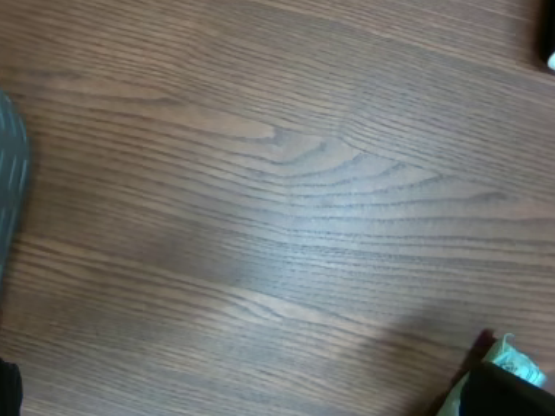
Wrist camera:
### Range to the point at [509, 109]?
38.2 cm

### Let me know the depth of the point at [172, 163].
34.4 cm

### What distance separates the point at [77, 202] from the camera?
33.4 cm

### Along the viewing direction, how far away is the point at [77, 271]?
33.4 cm

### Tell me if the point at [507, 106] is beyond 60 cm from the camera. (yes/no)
no

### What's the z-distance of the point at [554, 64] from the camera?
36.9 cm

